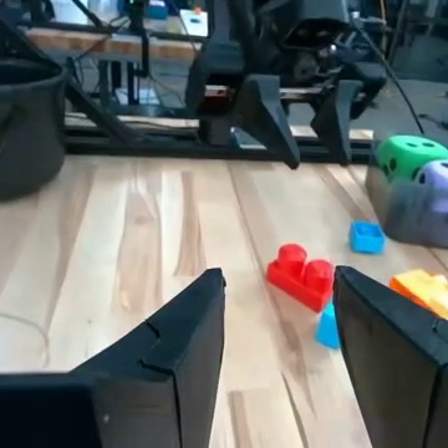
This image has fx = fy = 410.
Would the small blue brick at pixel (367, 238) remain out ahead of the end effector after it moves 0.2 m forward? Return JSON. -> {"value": true}
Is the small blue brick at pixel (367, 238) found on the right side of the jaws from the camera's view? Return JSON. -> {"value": true}
